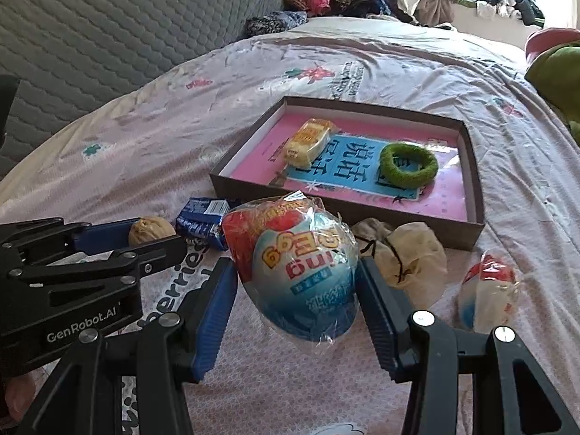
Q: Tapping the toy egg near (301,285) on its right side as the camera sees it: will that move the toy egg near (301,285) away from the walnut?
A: No
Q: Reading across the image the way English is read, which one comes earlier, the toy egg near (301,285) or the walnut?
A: The walnut
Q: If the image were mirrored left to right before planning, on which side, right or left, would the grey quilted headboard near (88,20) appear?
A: Right
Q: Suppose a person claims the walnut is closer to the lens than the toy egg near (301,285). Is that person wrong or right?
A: Wrong
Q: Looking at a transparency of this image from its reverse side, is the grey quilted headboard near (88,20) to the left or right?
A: Right
